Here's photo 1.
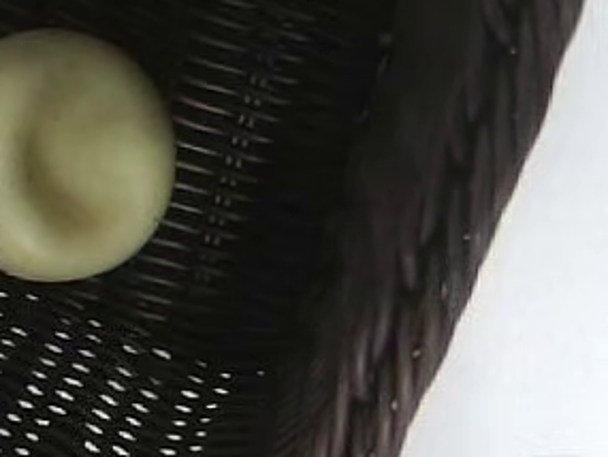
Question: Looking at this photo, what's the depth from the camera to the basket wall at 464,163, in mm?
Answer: The depth is 183 millimeters.

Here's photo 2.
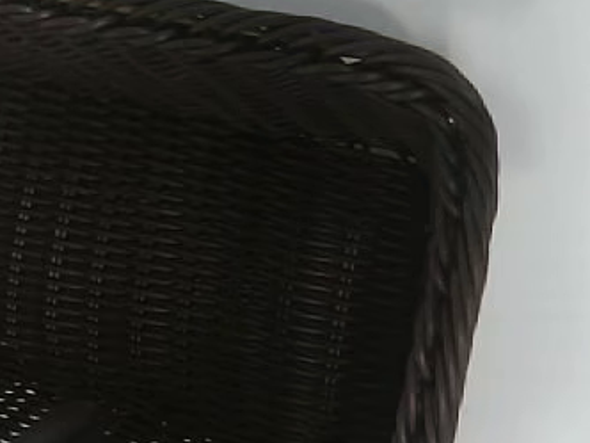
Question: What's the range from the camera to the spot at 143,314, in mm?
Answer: It's 375 millimeters away.

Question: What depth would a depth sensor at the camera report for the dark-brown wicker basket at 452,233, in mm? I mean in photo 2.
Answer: 230 millimeters from the camera.

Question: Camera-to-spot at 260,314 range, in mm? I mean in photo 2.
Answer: The camera is 358 millimeters from the spot at 260,314.

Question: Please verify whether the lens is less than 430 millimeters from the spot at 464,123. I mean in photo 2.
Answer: Yes.

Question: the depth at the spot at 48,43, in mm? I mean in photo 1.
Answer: Roughly 266 millimeters from the viewpoint.

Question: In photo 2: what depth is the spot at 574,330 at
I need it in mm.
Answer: Maybe 323 millimeters.

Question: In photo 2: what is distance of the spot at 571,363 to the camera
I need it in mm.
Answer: It's roughly 323 millimeters from the lens.

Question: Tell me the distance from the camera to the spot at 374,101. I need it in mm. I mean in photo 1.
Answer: 279 millimeters, roughly.

